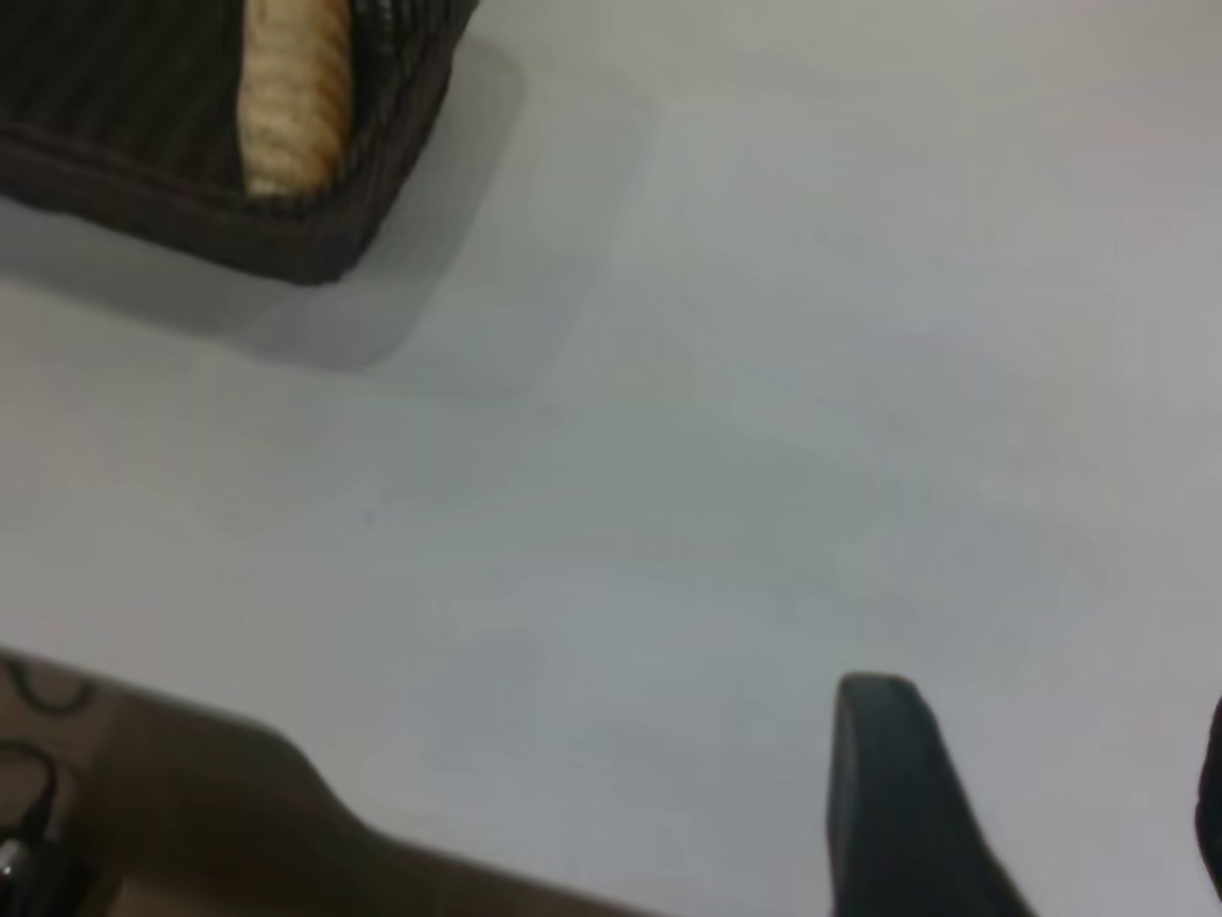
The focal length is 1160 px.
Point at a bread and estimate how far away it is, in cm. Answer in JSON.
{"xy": [294, 100], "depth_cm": 45.1}
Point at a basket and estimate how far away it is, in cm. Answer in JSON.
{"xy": [117, 86], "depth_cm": 53.9}
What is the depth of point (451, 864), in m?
0.401
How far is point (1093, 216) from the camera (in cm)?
53.7
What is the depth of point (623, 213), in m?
0.532
